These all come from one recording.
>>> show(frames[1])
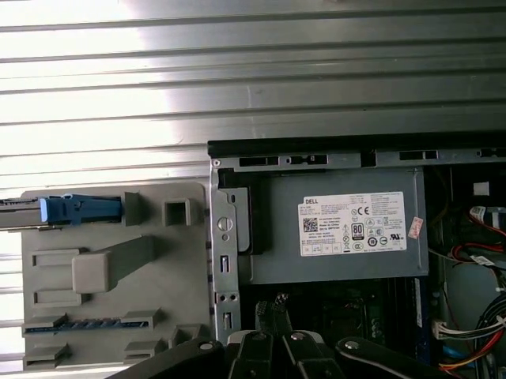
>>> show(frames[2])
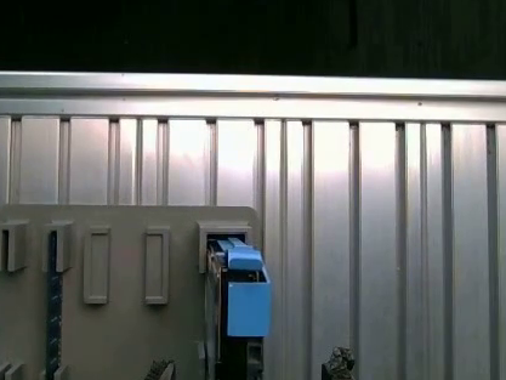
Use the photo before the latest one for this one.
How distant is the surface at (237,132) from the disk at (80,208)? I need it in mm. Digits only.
197

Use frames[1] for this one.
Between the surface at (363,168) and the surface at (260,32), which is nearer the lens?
surface at (363,168)

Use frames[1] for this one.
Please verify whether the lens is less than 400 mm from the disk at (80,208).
yes

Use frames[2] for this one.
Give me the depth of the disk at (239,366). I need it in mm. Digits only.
239

